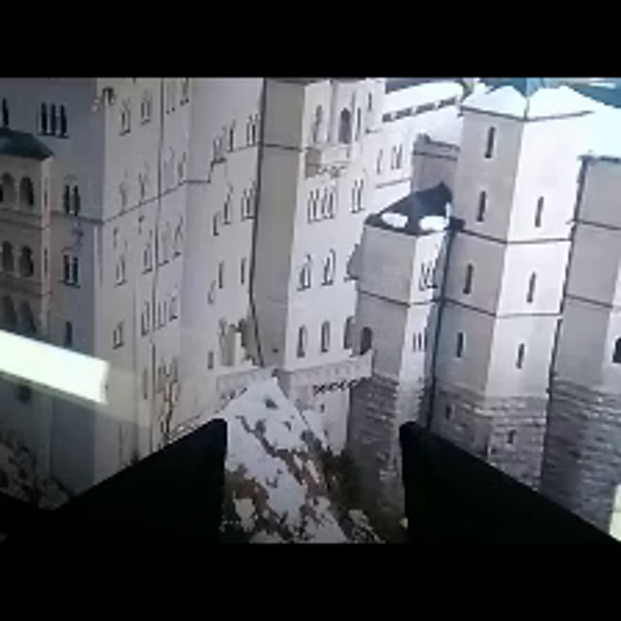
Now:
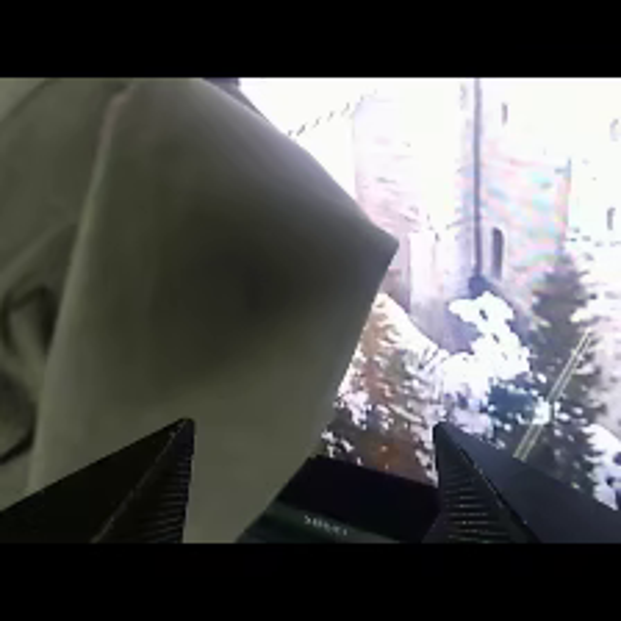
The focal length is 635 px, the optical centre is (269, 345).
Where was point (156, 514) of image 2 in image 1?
on the gripper
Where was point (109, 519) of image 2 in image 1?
on the gripper
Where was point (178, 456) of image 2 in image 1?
on the gripper
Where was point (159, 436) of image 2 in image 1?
on the gripper
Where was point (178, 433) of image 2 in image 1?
on the gripper
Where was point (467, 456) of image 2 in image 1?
on the gripper
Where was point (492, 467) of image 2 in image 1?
on the gripper
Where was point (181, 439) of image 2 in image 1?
on the gripper
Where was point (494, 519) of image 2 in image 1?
on the gripper
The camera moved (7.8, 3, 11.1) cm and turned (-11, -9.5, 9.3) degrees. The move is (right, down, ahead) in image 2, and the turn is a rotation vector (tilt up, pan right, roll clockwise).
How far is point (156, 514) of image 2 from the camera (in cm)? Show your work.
In image 1: it moves with the camera, so can't triangulate
Depth by eye ≈ 14.0 cm
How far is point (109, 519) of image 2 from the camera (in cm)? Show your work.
In image 1: it moves with the camera, so can't triangulate
Depth by eye ≈ 11.5 cm
